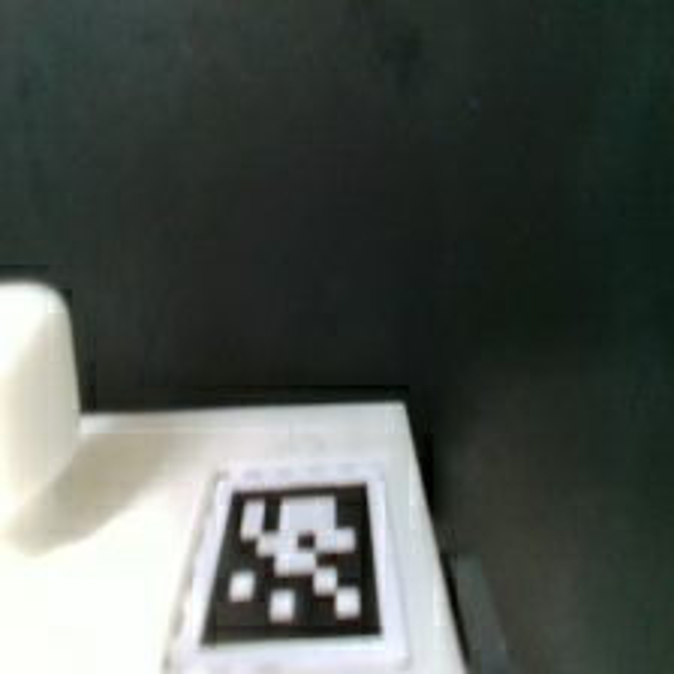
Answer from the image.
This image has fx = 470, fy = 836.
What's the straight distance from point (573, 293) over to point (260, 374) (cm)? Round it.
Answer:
6 cm
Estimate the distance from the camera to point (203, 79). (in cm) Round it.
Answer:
8 cm
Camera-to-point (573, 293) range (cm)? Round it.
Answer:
9 cm
